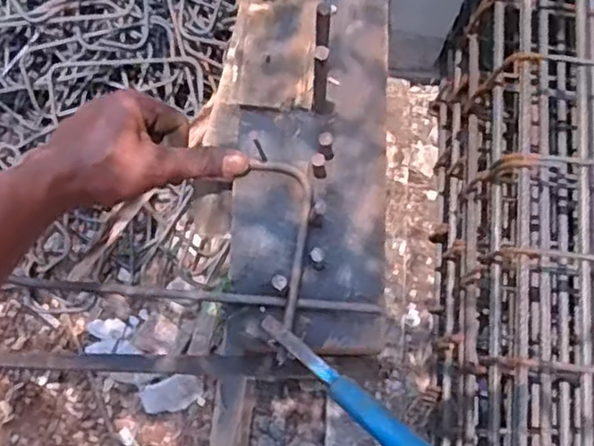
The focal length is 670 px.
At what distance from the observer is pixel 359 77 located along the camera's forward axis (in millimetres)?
549

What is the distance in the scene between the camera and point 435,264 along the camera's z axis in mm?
1265

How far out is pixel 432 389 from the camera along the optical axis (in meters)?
1.188

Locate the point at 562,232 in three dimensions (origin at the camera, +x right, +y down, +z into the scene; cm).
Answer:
(38.2, 1.4, 96.3)

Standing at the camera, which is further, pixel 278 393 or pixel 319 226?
pixel 278 393

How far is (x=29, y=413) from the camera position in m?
1.182

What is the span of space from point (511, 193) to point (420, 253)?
337mm

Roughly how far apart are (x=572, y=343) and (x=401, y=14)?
2.158ft

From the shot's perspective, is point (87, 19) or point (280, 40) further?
point (87, 19)

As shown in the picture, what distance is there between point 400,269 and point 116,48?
2.160 ft

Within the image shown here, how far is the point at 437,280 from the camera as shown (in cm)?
125.3

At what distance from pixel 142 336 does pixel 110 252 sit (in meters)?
0.168

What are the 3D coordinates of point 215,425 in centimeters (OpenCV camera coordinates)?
(-14.7, 36.4, 119.4)

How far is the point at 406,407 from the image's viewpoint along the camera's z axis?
3.893 ft

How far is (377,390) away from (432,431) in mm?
115

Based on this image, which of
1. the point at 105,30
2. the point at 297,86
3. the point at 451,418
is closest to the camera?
the point at 297,86

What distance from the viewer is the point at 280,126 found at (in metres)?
0.545

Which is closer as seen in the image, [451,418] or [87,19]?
[451,418]

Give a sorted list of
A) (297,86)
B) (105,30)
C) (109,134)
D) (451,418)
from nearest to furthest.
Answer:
(109,134)
(297,86)
(451,418)
(105,30)

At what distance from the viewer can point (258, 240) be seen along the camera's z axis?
0.517m

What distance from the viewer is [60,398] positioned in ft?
3.919

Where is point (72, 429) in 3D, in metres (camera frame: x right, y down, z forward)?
(-0.404, 0.371, 1.190)

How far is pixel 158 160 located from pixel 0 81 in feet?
2.733
